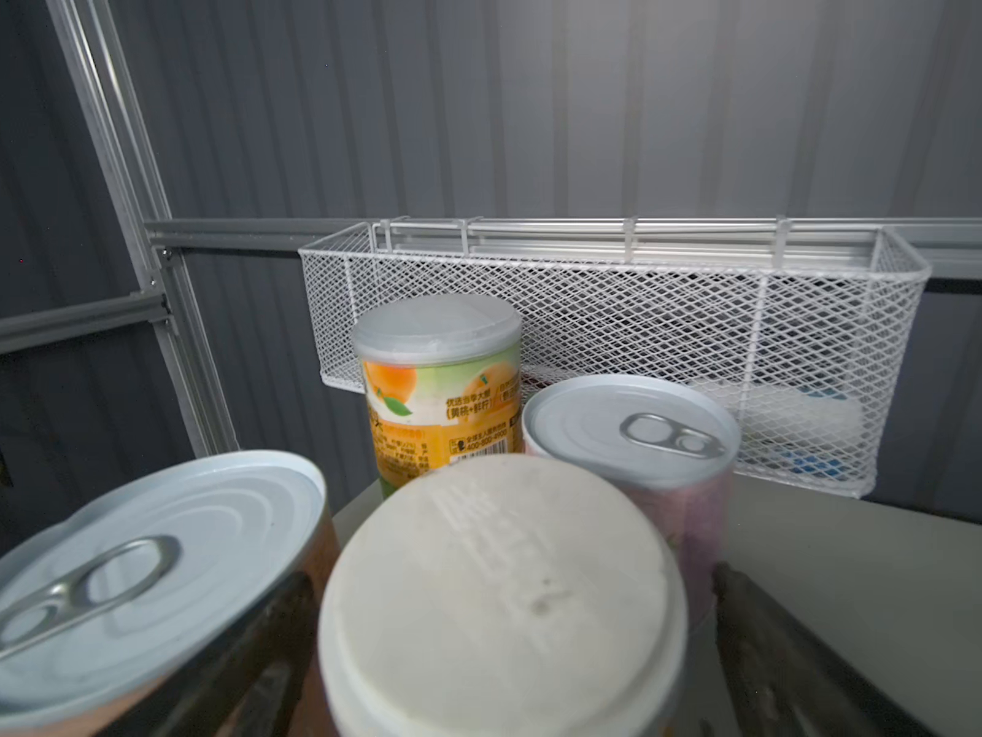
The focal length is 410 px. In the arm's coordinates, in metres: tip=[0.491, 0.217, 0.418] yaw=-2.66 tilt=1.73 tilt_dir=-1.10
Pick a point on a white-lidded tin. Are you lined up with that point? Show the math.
White-lidded tin: pixel (499, 593)
Spot straight below the gripper: (513, 595)
Error right in the image ≈ -0.003 m
Error up in the image ≈ -0.019 m
Image right, in the arm's axes = (cos(yaw), sin(yaw)) = (cos(-2.66), sin(-2.66)) = (-0.886, -0.463)
Image up, in the arm's axes = (-sin(yaw), cos(yaw)) = (0.463, -0.886)
Move = error right * image right + error up * image up = -0.003 * (-0.886, -0.463) + (-0.019) * (0.463, -0.886) = (-0.006, 0.018) m
New position = tip + move = (0.491, 0.217) + (-0.006, 0.018) = (0.485, 0.235) m
Length of the move = sqrt((-0.006)^2 + 0.018^2) = 0.019 m
Lined up (within 0.02 m)? 0.019 < 0.02, so yes
